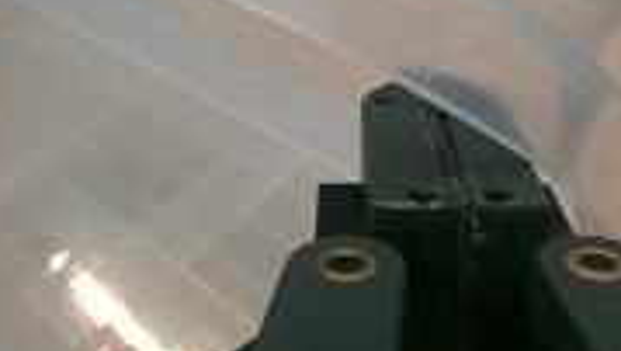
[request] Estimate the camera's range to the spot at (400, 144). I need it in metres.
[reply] 0.101
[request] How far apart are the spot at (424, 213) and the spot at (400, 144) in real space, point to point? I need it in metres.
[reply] 0.018
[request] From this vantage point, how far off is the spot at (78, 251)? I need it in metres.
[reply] 0.361
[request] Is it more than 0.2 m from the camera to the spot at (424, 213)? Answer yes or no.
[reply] No.
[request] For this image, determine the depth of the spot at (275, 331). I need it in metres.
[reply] 0.067
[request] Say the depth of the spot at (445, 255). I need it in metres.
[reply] 0.086
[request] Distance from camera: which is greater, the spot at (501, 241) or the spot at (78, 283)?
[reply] spot at (78, 283)
